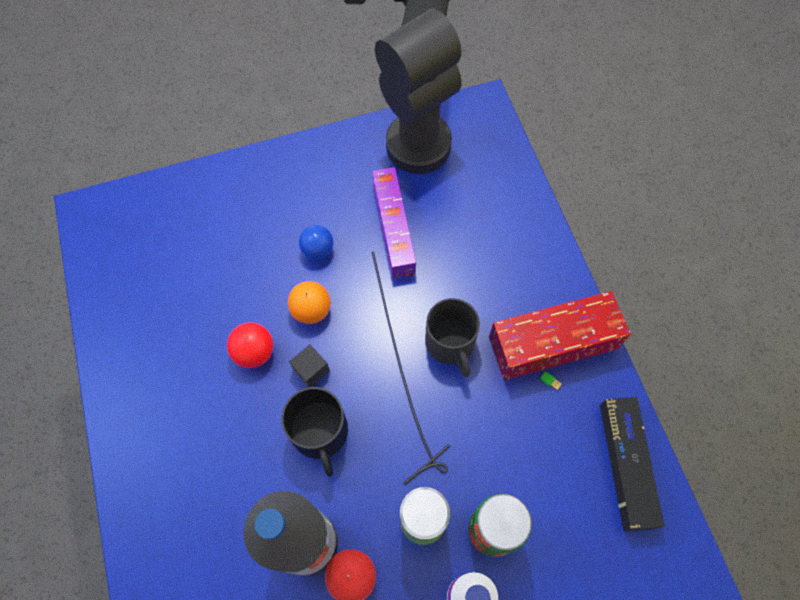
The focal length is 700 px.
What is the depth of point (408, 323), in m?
1.148
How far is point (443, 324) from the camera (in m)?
1.143
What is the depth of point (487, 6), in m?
2.448
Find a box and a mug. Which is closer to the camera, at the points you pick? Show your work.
Box: at (631, 465), depth ≈ 101.8 cm
Mug: at (452, 331), depth ≈ 113.8 cm
Compare the depths: 101.8 < 113.8
Closer: box
